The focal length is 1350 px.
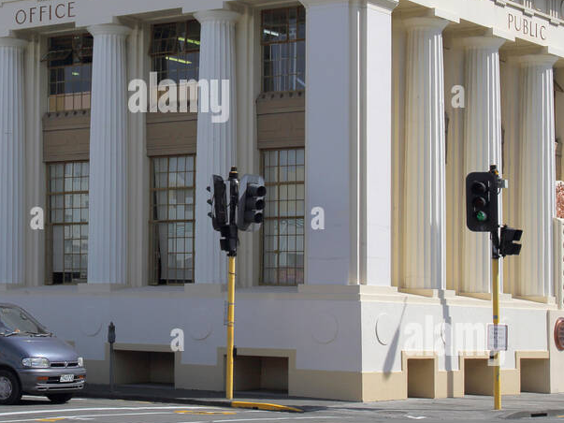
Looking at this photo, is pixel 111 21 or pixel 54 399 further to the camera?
pixel 111 21

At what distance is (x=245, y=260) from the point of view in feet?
92.1

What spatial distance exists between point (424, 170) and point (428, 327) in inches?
126

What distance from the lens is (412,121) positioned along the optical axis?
2842cm

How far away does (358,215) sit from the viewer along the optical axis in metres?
26.2

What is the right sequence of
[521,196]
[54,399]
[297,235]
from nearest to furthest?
[54,399] → [297,235] → [521,196]

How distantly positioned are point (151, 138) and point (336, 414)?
9.35m

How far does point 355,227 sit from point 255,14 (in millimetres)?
5385

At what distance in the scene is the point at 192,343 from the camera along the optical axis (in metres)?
27.7

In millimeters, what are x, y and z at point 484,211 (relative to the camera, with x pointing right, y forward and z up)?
(3556, 24171, 17)

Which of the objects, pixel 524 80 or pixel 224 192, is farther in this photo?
pixel 524 80

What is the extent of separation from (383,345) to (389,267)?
1628 millimetres

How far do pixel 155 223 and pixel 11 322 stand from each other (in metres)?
6.82

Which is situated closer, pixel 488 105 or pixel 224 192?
pixel 224 192

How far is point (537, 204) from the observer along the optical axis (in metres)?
32.5

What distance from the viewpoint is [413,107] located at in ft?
93.1

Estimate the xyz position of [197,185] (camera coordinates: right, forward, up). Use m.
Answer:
(-1.76, 28.18, 0.54)

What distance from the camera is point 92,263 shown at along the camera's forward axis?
29414 millimetres

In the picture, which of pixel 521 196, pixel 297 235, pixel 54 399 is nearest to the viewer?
pixel 54 399

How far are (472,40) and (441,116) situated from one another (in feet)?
9.86

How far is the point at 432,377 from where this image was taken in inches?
1082

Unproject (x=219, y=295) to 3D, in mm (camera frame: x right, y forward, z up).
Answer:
(-1273, 27421, -1696)

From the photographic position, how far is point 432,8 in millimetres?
28172
